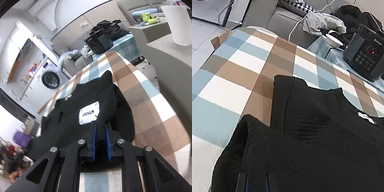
How far back from the lens is the point at (338, 142) in cm?
31.9
How much distance separates the camera from the point at (279, 84) in cm?
36.1
Which object has the greater depth, the point at (367, 131) or the point at (346, 20)?
point at (346, 20)
Say how far the point at (279, 84) is from the point at (346, 20). (Unit: cm)
198.5
What's the 3D distance the point at (193, 92) to the point at (350, 188) in cm?
26.2
Along the viewing direction, how far away is the point at (193, 92) in cm?
28.5
Where along the depth axis is the point at (303, 76), counting from the camera in cm?
50.9
How much distance separates the camera from the point at (350, 188) in cm?
23.2
